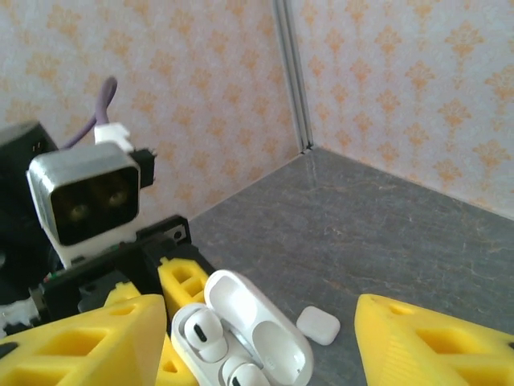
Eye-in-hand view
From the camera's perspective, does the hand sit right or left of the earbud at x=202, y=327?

right

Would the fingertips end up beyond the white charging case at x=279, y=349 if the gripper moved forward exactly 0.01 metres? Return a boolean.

false

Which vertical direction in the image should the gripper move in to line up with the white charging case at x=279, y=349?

down

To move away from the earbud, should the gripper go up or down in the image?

up

